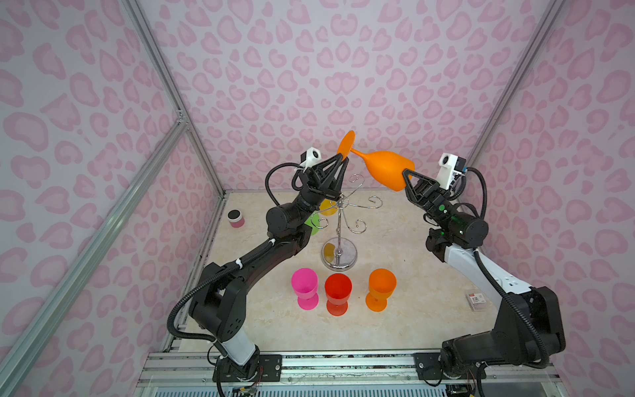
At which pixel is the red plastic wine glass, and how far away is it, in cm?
(338, 288), 78.5 cm
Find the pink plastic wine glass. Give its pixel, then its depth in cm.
(305, 282), 79.3 cm
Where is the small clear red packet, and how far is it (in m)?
(477, 301), 0.850 m
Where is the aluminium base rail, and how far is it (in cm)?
(397, 373), 74.1 cm
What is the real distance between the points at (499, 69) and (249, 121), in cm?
91.9
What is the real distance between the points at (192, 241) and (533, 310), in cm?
111.5
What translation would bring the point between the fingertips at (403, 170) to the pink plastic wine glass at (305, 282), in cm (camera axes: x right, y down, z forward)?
-24.5, 32.0, 23.0
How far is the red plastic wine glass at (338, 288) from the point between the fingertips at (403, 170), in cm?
42.7
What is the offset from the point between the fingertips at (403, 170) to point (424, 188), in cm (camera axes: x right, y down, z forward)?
5.0, 4.0, 0.8
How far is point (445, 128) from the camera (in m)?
1.020
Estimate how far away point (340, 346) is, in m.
0.790
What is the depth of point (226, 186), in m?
1.240
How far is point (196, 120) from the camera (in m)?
0.974
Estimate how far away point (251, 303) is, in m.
0.881
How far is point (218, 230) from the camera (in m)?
1.099
